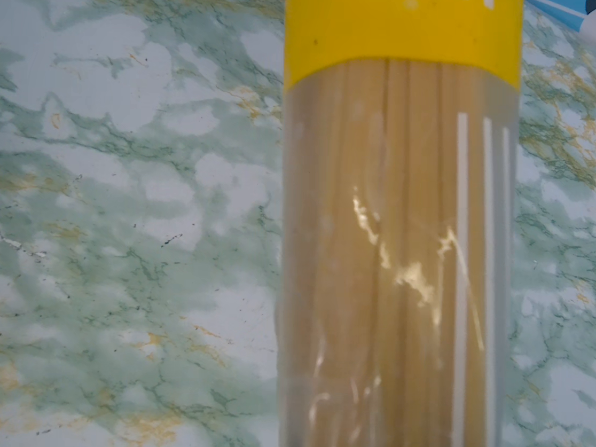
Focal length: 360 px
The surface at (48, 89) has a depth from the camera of 31 cm.
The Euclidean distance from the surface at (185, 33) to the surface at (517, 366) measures 38 cm.
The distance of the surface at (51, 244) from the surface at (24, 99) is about 11 cm.
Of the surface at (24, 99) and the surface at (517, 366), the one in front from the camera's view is the surface at (517, 366).
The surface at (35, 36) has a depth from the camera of 33 cm.
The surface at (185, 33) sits 34 cm from the camera.
